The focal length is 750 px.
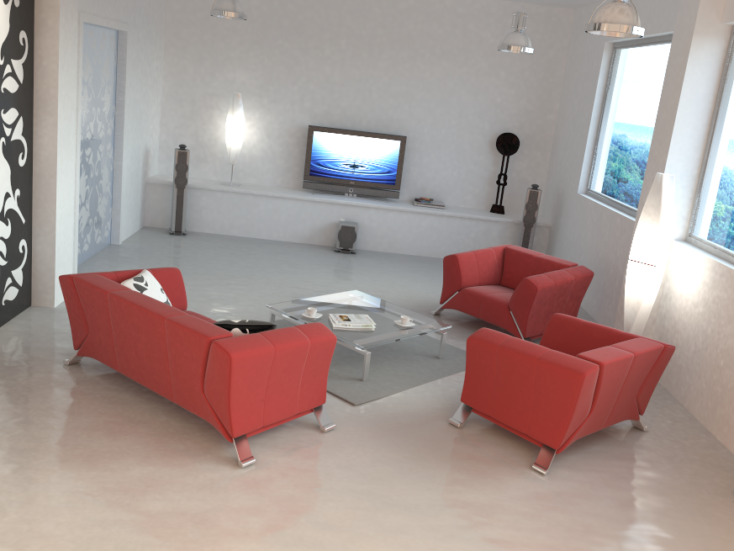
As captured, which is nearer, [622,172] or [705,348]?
[705,348]

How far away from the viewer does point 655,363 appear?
509 cm

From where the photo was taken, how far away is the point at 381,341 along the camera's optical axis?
5.78 metres

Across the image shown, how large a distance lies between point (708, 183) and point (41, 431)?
539 centimetres

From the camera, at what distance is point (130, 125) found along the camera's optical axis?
8925mm

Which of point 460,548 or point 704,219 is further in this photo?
point 704,219

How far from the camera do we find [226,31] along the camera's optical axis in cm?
1005

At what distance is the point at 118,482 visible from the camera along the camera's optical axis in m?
3.99

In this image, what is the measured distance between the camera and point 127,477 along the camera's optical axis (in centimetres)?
405

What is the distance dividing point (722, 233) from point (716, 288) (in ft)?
1.70

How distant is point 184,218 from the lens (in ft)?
32.0

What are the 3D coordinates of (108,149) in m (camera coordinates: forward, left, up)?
(8.45, 2.95, 1.44)

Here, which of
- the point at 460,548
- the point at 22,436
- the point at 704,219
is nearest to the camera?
the point at 460,548

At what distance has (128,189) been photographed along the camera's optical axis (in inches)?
359

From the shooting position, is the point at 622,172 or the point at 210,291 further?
the point at 622,172

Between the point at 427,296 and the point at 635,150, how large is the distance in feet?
8.81

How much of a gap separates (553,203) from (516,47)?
3.06 metres

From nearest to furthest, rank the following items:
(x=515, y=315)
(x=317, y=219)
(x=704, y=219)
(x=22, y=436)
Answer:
1. (x=22, y=436)
2. (x=704, y=219)
3. (x=515, y=315)
4. (x=317, y=219)

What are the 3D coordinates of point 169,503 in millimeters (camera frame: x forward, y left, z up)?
(3862, 1021, -1177)

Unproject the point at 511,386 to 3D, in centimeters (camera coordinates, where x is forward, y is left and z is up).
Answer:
(488, -94, -72)

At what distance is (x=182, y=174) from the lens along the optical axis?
9.59m

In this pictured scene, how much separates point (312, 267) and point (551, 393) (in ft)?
15.5

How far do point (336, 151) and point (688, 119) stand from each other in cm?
509
